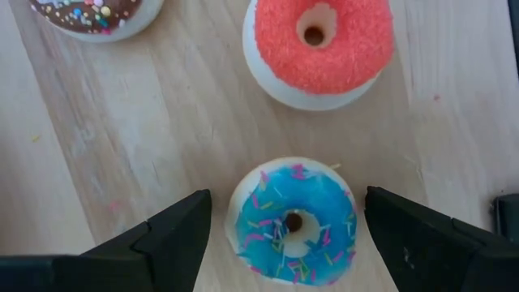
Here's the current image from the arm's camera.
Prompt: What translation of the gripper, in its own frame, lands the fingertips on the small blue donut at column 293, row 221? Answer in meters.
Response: right 0.002, down 0.002 and back 0.016

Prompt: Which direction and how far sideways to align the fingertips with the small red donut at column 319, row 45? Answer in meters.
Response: right 0.009

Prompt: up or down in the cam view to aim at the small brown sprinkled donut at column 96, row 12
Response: up

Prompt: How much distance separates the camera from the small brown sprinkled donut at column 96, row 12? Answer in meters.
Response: 0.083

